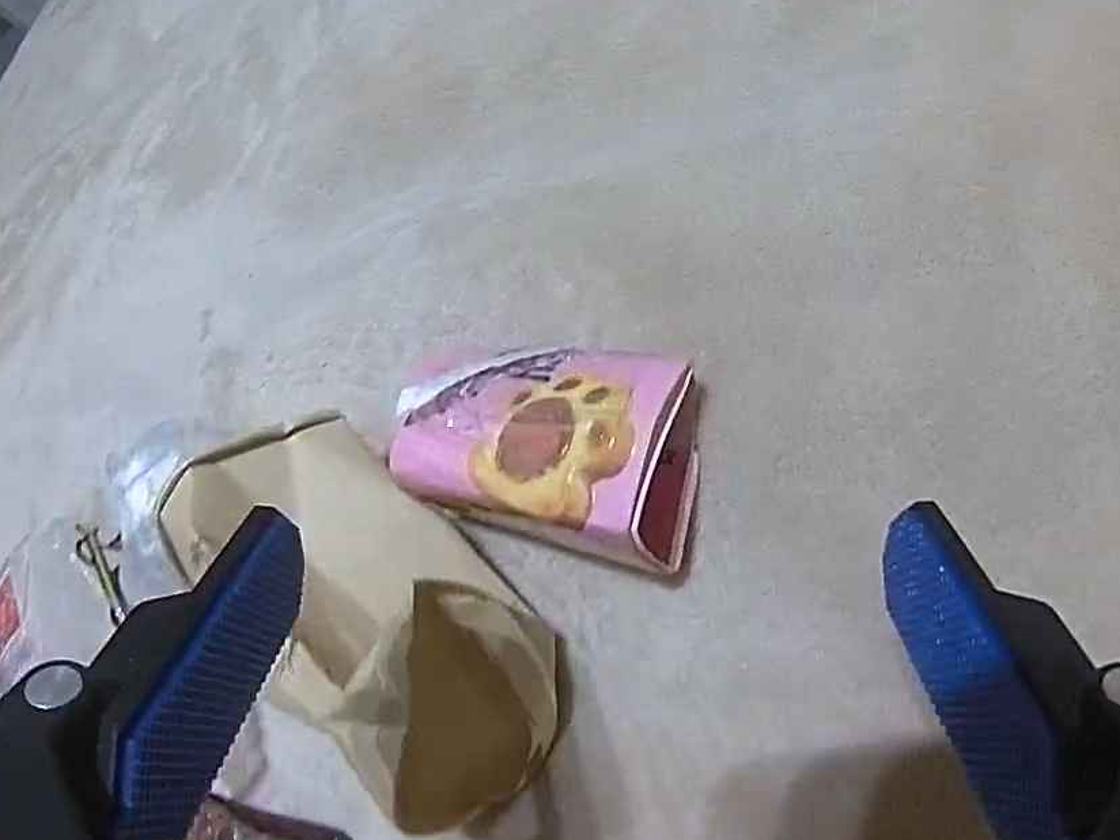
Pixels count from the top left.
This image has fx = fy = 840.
(1) how long is the pink carton actually, not in the image
A. 0.02 m B. 0.04 m C. 0.06 m
Solution: C.
